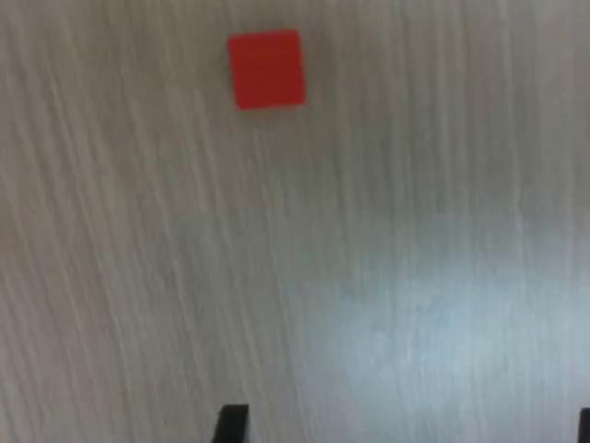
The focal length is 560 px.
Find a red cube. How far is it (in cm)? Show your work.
Position in the image: (265, 59)
Opposite edges: (263, 32), (270, 106)
Size in pixels = √((270 − 263)² + (106 − 32)²) = 74 px
Real size ≈ 2.4 cm
Depth = focal length × real size / size in pixels = 560 × 2.4 / 74 = 18.2 cm
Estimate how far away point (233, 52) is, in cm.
19.5
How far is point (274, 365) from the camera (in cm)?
25.4
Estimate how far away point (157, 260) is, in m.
0.239
